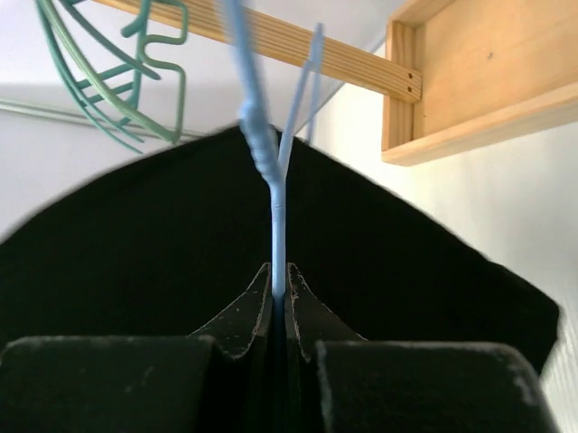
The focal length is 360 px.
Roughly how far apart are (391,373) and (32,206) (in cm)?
101.7

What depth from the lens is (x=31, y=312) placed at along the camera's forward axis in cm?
17.7

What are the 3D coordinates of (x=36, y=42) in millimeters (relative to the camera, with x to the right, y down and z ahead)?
(-485, -340, 673)

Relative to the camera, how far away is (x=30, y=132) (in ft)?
2.841

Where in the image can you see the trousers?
(135, 262)

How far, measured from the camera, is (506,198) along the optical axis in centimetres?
39.7

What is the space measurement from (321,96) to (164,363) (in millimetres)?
878

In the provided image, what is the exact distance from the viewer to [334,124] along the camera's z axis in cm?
78.9

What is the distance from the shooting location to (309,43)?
0.461 metres

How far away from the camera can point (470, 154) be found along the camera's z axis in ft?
1.469

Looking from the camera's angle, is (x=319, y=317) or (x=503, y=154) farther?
(x=503, y=154)

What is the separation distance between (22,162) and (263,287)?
985 millimetres

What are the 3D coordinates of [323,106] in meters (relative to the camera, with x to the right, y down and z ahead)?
(0.083, -0.269, 0.843)

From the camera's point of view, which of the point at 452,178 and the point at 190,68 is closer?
the point at 452,178

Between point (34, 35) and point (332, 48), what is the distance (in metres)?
0.576

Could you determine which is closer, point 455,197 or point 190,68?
point 455,197

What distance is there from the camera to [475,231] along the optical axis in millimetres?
431

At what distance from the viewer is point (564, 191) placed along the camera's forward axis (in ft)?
1.123
